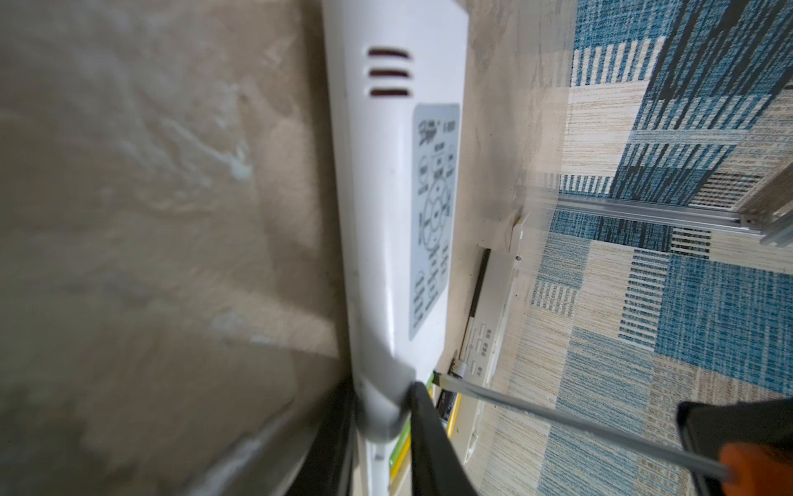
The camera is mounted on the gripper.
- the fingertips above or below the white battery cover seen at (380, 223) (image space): Below
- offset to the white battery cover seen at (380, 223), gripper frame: Right: 0.00 meters, up: 0.06 meters, back: 0.00 meters
